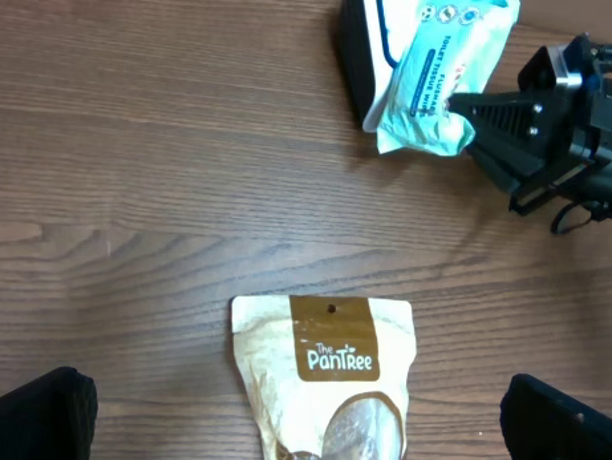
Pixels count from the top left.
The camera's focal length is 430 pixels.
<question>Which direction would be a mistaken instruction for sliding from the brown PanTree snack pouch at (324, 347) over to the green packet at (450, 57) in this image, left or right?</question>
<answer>left</answer>
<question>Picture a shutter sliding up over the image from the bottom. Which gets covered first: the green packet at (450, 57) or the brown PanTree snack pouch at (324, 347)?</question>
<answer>the brown PanTree snack pouch</answer>
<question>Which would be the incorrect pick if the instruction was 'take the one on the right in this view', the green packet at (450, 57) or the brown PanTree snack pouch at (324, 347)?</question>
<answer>the brown PanTree snack pouch</answer>
